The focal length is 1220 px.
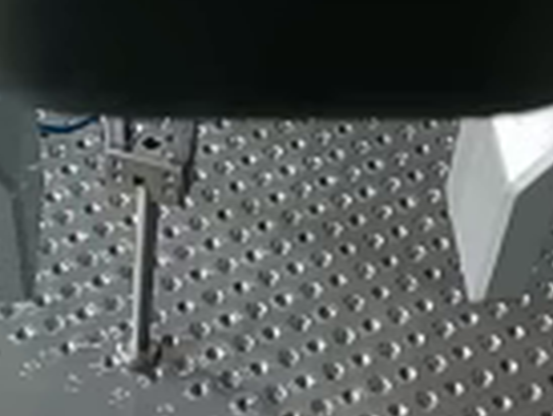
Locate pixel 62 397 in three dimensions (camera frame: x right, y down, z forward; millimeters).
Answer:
(-88, 78, 501)

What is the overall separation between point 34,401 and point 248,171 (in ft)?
0.552

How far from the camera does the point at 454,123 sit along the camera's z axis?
64.1 cm

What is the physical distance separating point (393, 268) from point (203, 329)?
3.80 inches

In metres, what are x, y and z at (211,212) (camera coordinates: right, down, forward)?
(-0.031, 0.002, 0.583)

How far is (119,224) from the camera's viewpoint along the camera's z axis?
22.46 inches

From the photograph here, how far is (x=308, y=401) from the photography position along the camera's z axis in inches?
20.25

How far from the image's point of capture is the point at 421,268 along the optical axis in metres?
0.574

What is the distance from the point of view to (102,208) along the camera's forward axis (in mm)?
576

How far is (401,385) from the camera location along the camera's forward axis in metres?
0.527

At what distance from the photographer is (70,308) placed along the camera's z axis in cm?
53.2

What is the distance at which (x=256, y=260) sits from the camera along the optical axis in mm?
565

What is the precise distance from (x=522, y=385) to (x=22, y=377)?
212 mm

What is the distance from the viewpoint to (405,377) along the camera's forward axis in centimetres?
52.9

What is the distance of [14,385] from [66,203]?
0.105 m

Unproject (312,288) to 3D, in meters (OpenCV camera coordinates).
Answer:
(0.016, 0.036, 0.557)

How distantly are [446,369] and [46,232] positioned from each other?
18.9cm
